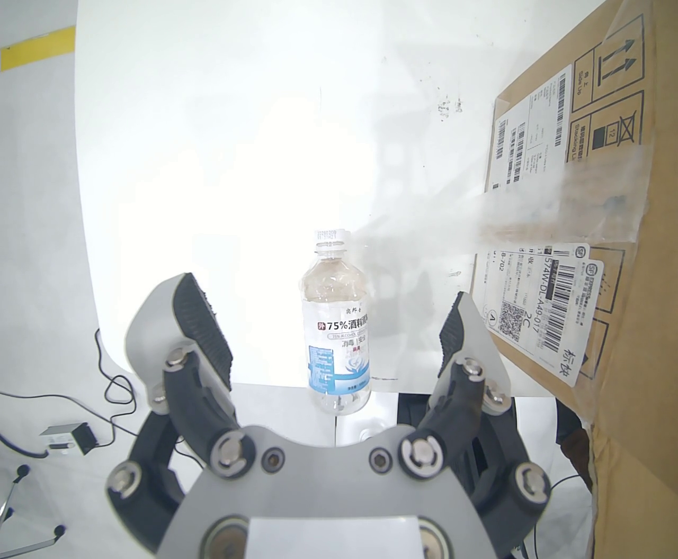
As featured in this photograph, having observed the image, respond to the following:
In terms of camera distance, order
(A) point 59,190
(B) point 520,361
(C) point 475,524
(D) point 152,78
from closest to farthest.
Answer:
(C) point 475,524 < (B) point 520,361 < (D) point 152,78 < (A) point 59,190

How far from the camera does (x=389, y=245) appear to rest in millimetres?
273

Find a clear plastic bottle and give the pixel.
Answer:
(339, 344)

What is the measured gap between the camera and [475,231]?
0.861ft

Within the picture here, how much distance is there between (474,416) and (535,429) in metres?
0.811

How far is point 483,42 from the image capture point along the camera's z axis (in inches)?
8.89

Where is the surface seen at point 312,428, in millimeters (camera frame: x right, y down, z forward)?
(-63, 592, 1014)

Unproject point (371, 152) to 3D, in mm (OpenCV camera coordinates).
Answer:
(44, -132, 254)

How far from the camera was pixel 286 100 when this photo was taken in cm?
24.7

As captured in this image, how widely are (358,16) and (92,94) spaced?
11.51 inches

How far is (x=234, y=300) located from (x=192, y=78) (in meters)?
0.237

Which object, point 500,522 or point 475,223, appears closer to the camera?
point 500,522

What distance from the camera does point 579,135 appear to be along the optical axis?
0.134 metres

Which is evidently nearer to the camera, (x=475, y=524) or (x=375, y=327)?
(x=475, y=524)

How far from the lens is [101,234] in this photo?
0.283 meters

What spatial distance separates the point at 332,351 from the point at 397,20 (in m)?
0.319

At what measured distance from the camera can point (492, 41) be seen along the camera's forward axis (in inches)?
8.85

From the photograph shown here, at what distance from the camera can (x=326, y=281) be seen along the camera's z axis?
0.711 ft
